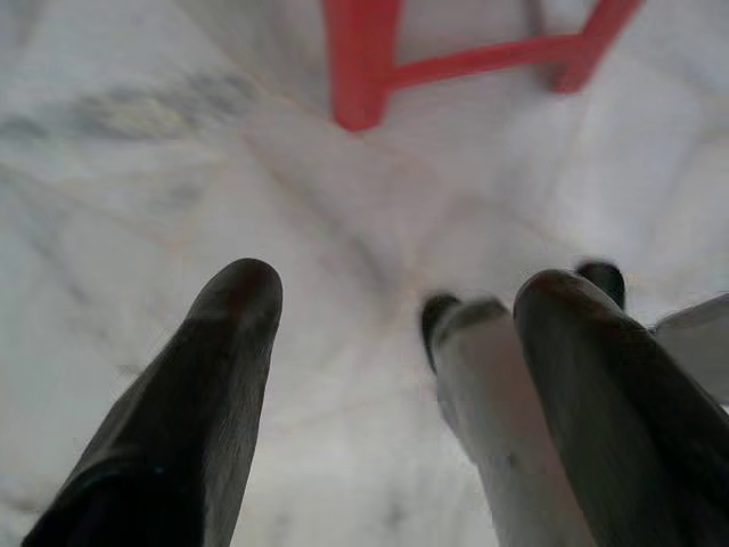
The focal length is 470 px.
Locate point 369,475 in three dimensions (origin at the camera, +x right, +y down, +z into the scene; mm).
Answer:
(1, 274, 621)

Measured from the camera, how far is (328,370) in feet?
2.017

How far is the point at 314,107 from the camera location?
1.970 feet

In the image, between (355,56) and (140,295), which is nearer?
(355,56)

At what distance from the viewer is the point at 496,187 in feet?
1.941

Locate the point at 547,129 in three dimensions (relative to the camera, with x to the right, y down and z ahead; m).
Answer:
(0.226, -0.180, 0.586)

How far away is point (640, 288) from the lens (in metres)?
0.591

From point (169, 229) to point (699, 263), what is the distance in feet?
2.265

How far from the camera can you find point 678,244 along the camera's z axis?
58.5 cm

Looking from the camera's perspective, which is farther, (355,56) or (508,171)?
(508,171)

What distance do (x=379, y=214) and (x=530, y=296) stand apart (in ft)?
1.668

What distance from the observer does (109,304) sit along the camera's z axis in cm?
63.1

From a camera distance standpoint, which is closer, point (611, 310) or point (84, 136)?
point (611, 310)

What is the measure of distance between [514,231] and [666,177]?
7.98 inches

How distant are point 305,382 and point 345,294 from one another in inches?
5.08

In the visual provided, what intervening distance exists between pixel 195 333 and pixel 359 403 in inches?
22.42

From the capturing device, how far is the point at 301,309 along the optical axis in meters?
0.613

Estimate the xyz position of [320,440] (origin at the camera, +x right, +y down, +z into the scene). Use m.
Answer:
(-0.064, 0.226, 0.621)

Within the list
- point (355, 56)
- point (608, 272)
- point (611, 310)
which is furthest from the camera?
point (608, 272)

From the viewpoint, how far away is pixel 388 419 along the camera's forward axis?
0.615 meters

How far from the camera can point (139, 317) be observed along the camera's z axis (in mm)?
630

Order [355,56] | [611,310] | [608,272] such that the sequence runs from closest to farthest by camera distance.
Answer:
[611,310]
[355,56]
[608,272]

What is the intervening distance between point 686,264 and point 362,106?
0.453 m
